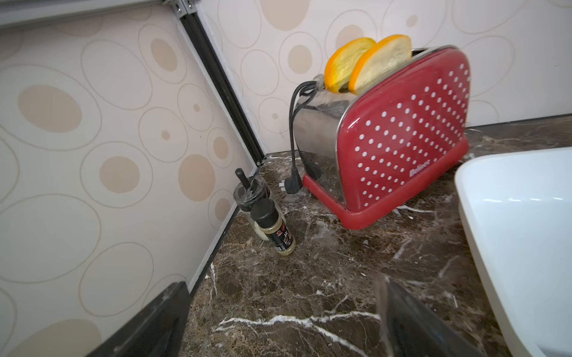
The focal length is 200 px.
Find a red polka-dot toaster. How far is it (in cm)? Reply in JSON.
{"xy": [380, 140], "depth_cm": 26.5}
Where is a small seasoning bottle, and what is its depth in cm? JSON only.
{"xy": [265, 213], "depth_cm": 29.9}
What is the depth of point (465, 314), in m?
0.225
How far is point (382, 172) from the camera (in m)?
0.290
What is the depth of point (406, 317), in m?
0.077
